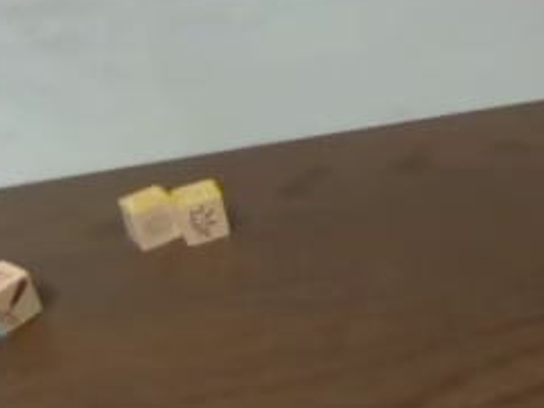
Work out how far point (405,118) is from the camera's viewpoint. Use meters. Maybe 0.601 meters.
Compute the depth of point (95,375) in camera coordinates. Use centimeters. The depth is 39.1 centimeters.
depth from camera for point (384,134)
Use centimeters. Point (384,134) sits about 59.4 centimeters away.
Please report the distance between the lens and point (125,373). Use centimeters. It's roughly 38.7 centimeters from the lens.
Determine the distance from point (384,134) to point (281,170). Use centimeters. I get 9.4 centimeters.
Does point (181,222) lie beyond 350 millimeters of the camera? Yes
